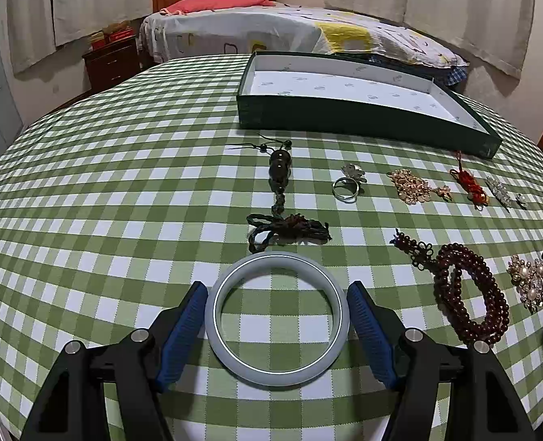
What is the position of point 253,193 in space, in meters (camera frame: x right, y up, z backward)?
(-0.012, 0.018, -0.172)

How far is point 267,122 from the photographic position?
22.1 centimetres

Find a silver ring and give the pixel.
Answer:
(347, 185)

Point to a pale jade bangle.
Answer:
[276,318]

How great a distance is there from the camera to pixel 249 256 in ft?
0.43

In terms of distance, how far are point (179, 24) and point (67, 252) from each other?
1460 mm

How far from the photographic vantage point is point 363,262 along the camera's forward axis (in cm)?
13.8

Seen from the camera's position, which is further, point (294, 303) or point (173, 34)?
point (173, 34)

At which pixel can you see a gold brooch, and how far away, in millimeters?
(414, 187), 179 millimeters

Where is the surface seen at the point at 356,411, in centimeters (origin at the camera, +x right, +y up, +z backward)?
(3.9, -8.8, -8.5)

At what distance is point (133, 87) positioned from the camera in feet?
1.11

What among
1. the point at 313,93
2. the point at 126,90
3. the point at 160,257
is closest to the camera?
the point at 160,257

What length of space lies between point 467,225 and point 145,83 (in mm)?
485

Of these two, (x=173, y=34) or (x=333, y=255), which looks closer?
(x=333, y=255)

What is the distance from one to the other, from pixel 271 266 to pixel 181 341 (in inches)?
2.56

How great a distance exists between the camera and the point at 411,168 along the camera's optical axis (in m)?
0.20

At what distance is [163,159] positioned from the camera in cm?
19.8

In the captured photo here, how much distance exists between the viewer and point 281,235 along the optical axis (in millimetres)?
148

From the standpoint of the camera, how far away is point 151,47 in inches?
56.97

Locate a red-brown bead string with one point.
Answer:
(469, 290)

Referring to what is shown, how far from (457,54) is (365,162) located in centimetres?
176.0
